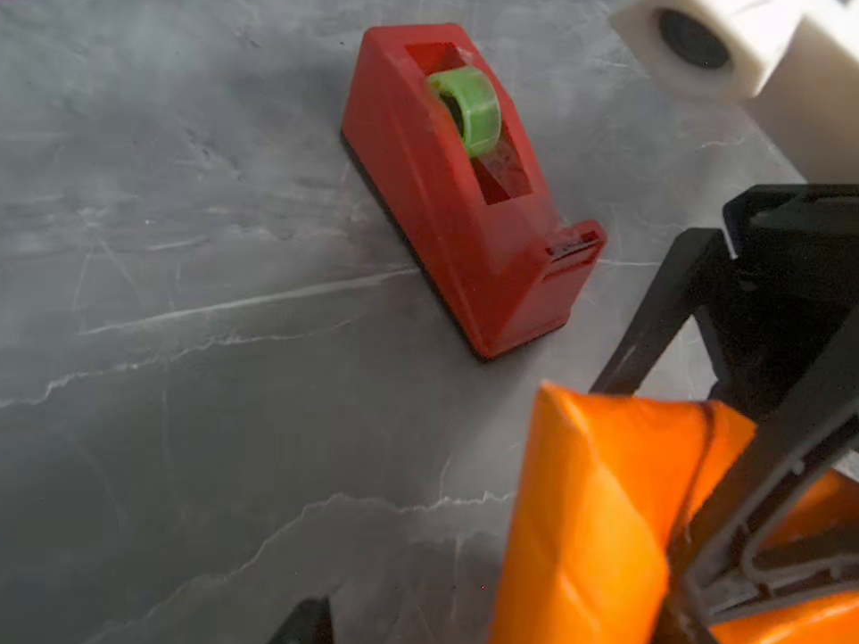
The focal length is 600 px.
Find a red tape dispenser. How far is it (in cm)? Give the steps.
Position in the image: (433, 129)
Endpoints: (395, 221), (528, 138)
Size in pixels = √((528 − 395)² + (221 − 138)²) = 157 px
Actual size ≈ 7.6 cm
Distance from the camera = focal length × actual size / size in pixels = 600 × 7.6 / 157 = 29.0 cm
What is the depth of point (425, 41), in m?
0.301
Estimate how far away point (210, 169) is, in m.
0.294
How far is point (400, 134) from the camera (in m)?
0.288
